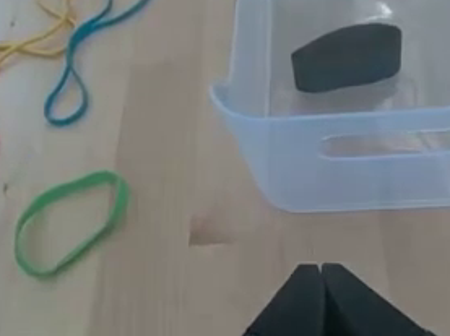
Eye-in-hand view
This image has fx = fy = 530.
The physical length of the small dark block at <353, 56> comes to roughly 5.8 centimeters.
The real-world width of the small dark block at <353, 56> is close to 3.2 centimeters.
